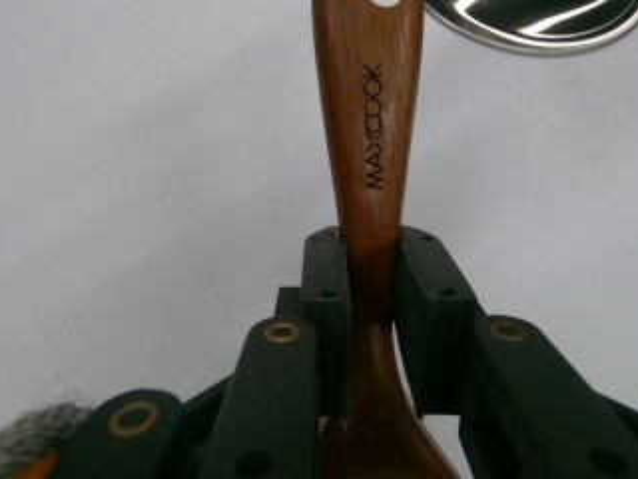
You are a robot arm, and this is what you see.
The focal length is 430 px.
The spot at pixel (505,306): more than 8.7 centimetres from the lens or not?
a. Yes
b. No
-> a.
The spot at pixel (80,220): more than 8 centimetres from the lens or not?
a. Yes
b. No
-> a.
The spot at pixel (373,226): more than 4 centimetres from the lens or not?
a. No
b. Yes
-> b.
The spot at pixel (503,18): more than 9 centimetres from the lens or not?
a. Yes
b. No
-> a.
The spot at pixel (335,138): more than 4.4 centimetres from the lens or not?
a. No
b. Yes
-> b.
